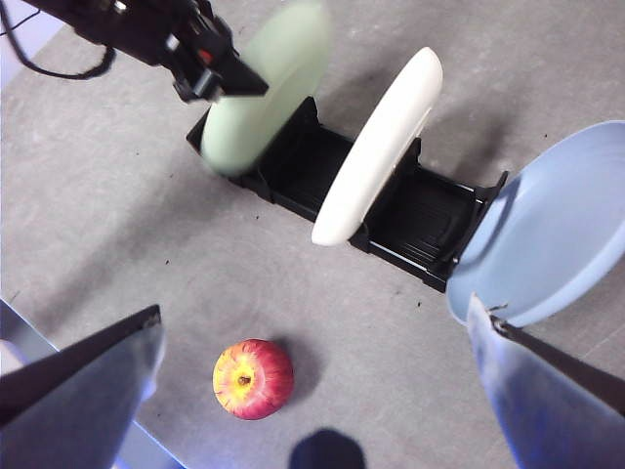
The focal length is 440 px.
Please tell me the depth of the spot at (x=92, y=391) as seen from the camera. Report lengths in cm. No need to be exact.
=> 9 centimetres or so.
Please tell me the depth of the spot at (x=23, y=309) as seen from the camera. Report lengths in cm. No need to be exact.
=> The depth is 55 centimetres.
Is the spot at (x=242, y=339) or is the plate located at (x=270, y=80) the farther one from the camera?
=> The spot at (x=242, y=339) is deeper.
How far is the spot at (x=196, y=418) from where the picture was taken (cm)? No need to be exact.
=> The spot at (x=196, y=418) sits about 45 centimetres away.
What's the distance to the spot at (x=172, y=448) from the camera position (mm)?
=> About 443 millimetres from the camera.
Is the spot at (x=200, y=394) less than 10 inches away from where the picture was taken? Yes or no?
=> No.
